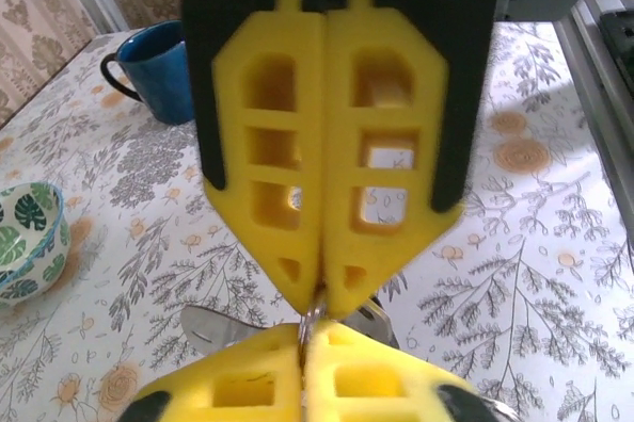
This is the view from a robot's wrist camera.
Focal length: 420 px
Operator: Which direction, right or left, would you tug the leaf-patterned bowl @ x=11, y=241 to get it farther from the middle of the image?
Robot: left
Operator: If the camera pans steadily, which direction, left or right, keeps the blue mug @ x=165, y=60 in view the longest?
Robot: left
